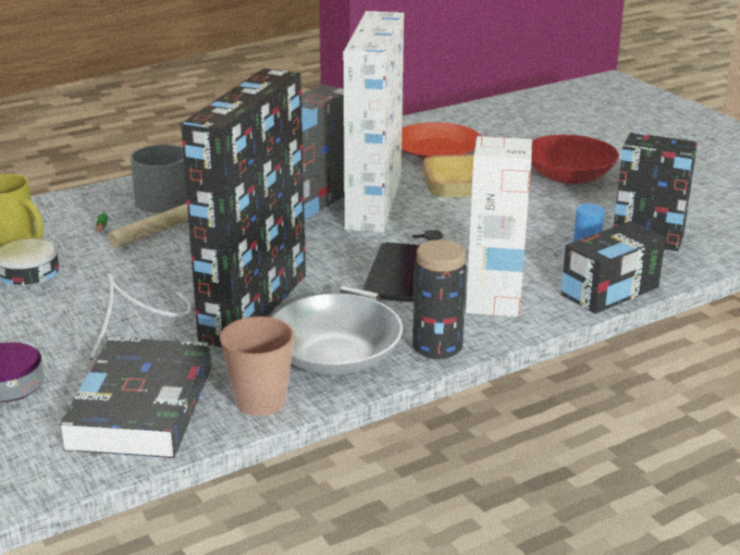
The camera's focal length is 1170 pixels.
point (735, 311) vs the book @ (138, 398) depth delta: 1.60 meters
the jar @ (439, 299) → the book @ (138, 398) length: 0.37 meters
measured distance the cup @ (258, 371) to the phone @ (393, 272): 0.38 meters
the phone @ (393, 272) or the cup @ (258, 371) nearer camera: The cup
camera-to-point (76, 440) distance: 1.27 meters
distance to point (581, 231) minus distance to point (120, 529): -0.49 meters
